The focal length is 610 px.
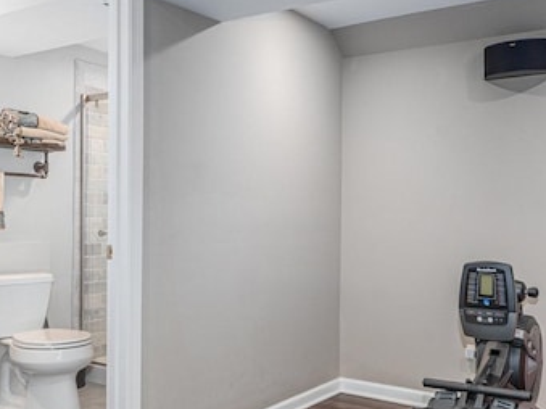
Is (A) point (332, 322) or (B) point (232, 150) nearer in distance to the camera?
(B) point (232, 150)

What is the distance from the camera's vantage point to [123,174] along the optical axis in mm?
2823

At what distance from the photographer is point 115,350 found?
2825mm

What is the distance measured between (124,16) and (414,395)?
2.87 metres

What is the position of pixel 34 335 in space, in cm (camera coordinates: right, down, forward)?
(-142, 79, 378)

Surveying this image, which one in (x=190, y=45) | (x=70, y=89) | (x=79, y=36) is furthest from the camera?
(x=70, y=89)

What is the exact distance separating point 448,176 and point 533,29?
101 centimetres

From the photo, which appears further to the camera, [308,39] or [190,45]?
[308,39]

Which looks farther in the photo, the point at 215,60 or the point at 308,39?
the point at 308,39

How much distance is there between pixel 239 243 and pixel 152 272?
65 centimetres

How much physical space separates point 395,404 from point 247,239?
1527 millimetres

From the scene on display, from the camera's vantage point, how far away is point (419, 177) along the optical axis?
401 cm

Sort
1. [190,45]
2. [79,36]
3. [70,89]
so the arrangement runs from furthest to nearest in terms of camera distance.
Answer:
[70,89] > [79,36] > [190,45]

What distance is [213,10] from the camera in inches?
122

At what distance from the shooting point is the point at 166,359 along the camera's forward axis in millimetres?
3009

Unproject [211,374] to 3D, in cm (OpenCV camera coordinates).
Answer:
(-32, 90, 325)

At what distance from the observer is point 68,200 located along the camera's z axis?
4642 millimetres

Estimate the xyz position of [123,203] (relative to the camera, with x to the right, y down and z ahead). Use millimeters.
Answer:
(-669, -2, 2824)

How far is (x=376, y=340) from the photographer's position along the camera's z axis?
13.7 ft

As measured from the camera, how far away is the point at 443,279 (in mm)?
3895

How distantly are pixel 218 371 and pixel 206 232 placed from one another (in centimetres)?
75

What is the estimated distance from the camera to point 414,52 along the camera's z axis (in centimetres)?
403

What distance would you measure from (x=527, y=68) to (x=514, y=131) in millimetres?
404
